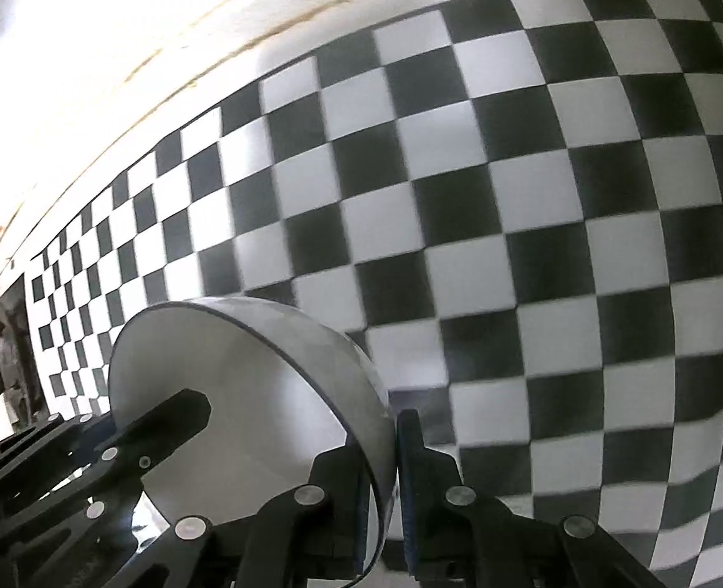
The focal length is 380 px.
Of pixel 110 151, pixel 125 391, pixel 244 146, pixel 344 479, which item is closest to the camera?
pixel 344 479

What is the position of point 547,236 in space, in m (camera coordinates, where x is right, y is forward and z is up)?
(0.106, 0.199, 0.034)

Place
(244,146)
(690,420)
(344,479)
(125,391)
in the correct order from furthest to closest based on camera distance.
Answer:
(244,146)
(690,420)
(125,391)
(344,479)

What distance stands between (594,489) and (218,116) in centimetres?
40.8

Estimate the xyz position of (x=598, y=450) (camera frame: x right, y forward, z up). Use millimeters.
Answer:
(151, 196, -98)

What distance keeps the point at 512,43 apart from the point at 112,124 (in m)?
0.363

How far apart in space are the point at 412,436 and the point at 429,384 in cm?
14.0

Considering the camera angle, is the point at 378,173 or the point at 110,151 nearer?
the point at 378,173

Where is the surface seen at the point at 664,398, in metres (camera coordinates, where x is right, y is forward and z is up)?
(0.186, 0.175, -0.061)

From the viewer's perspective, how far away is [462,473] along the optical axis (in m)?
0.237

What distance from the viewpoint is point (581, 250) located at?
192 mm

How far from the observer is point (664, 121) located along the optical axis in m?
0.157

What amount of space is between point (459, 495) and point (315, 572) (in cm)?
3.6

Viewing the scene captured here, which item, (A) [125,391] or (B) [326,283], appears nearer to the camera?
(A) [125,391]

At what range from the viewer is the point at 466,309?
0.738 ft

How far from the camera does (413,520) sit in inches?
2.77

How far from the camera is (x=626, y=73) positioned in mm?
162

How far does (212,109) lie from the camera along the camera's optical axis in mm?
290

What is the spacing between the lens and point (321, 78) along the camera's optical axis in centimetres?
24.6

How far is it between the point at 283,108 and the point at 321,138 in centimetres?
4.7

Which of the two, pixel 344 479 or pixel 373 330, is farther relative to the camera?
pixel 373 330

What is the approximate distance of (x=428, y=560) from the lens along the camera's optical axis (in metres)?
0.060

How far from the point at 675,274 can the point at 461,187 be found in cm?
14.1
